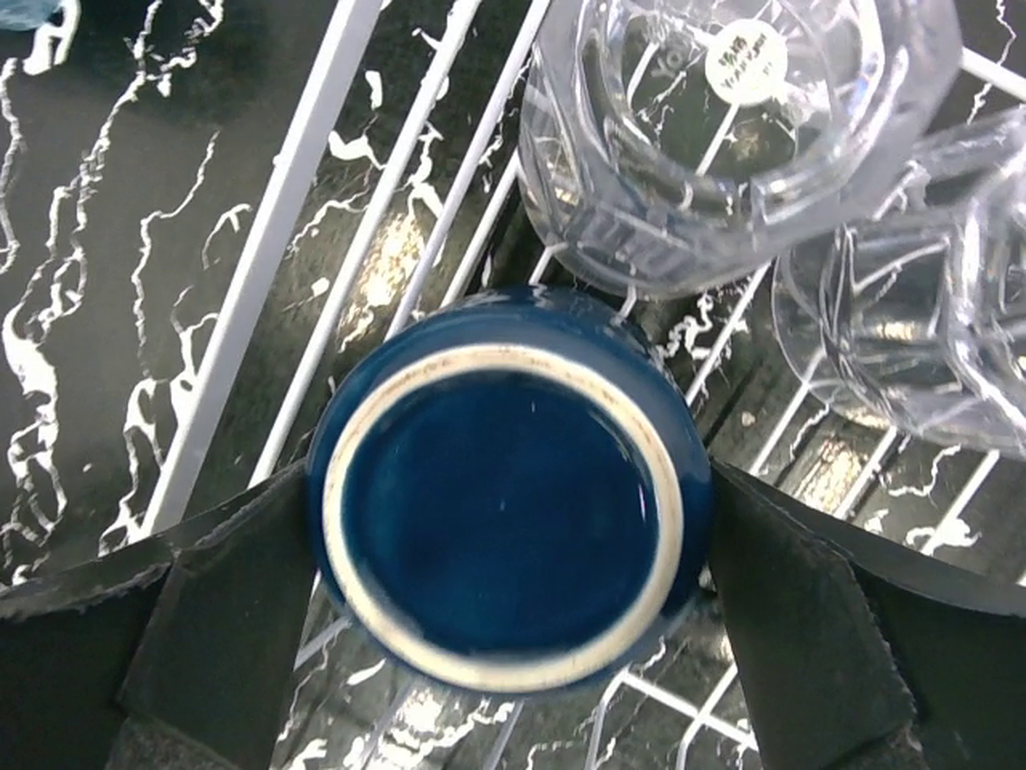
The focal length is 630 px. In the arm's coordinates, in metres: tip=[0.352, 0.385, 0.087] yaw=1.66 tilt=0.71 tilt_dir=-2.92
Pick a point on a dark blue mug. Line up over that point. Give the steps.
Dark blue mug: pixel (510, 493)
Going straight down, the gripper lands at: (511, 473)
Offset right in the picture ≈ 0.003 m
Offset up in the picture ≈ 0.004 m
Picture right, in the arm's axes = (cos(yaw), sin(yaw)) = (cos(1.66), sin(1.66)) = (-0.089, 0.996)
Picture up, in the arm's axes = (-sin(yaw), cos(yaw)) = (-0.996, -0.089)
Move = offset right × picture right + offset up × picture up = 0.003 × (-0.089, 0.996) + 0.004 × (-0.996, -0.089) = (-0.004, 0.003) m
Target = tip + move = (0.352, 0.385) + (-0.004, 0.003) = (0.348, 0.388) m
Length of the move = √((-0.004)² + 0.003²) = 0.005 m
Lined up before moving (within 0.02 m)? 0.005 < 0.02, so yes
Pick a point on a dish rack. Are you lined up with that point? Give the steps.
Dish rack: pixel (347, 36)
Going straight down, the gripper lands at: (511, 473)
Offset right in the picture ≈ -0.061 m
Offset up in the picture ≈ 0.124 m
Picture right, in the arm's axes = (cos(yaw), sin(yaw)) = (cos(1.66), sin(1.66)) = (-0.089, 0.996)
Picture up, in the arm's axes = (-sin(yaw), cos(yaw)) = (-0.996, -0.089)
Move = offset right × picture right + offset up × picture up = -0.061 × (-0.089, 0.996) + 0.124 × (-0.996, -0.089) = (-0.118, -0.072) m
Target = tip + move = (0.352, 0.385) + (-0.118, -0.072) = (0.234, 0.313) m
Length of the move = √((-0.118)² + (-0.072)²) = 0.138 m
Lined up (within 0.02 m)? 0.138 ≥ 0.02, so no
